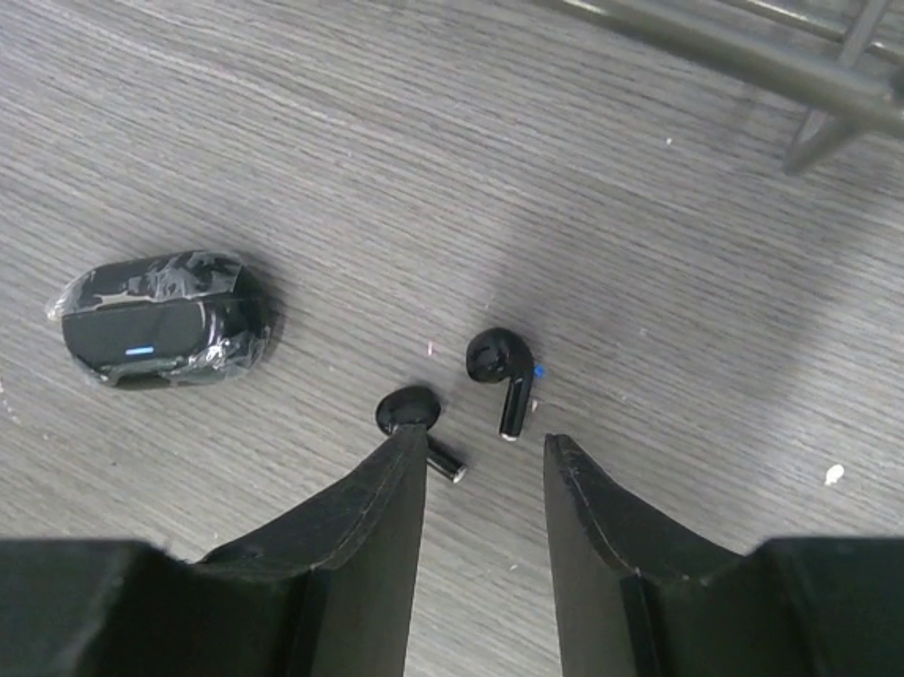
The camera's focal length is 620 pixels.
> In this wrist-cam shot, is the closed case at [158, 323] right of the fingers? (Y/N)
N.
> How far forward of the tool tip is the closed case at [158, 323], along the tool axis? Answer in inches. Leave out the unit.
1.5
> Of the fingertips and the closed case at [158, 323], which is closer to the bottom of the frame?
The fingertips.
